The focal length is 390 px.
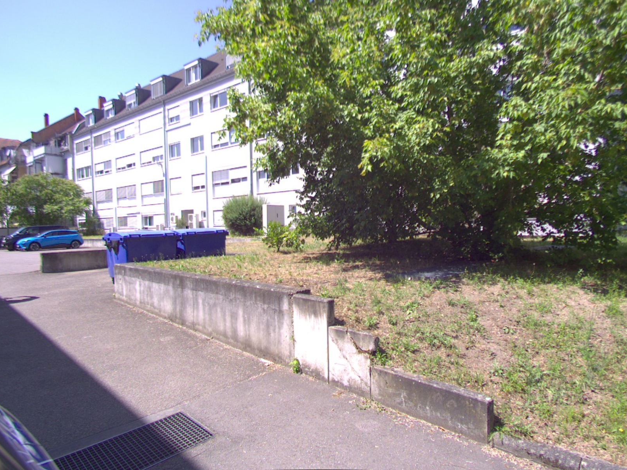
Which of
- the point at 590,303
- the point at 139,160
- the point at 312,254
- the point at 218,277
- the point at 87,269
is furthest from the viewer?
the point at 139,160

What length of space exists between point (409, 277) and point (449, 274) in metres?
0.49

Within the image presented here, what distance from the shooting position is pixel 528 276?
187 inches

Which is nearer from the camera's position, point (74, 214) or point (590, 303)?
point (590, 303)

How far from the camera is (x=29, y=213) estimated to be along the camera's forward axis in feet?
141

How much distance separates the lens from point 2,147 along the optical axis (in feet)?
242

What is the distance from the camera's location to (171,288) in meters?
5.95

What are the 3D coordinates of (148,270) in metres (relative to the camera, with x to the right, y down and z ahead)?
(-2.76, 0.58, 6.63)

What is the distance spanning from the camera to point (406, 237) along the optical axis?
643 centimetres

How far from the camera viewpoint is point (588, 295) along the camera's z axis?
4234 millimetres

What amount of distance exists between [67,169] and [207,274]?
55.3 metres

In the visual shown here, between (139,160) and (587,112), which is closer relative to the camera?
(587,112)

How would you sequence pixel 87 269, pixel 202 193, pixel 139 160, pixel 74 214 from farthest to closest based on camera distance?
pixel 74 214 > pixel 139 160 > pixel 202 193 > pixel 87 269

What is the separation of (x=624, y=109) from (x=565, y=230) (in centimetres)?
259

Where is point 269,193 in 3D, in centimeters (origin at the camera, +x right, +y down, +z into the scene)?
(-309, -287, 2769)

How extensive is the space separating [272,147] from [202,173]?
90.7 ft

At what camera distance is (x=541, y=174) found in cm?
514

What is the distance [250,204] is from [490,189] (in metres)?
17.9

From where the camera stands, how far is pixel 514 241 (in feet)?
20.7

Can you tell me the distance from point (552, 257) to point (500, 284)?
2.48m

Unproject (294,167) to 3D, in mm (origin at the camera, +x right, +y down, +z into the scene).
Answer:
(-369, -1320, 7848)

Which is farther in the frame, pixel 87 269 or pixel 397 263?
pixel 87 269

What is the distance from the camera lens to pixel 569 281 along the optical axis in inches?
182
